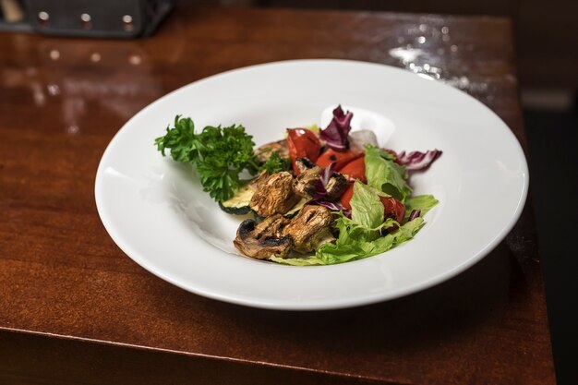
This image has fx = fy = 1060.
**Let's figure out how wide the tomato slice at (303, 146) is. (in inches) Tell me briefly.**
Probably around 0.8 in.

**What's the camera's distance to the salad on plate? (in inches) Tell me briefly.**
Estimated at 26.1 in.

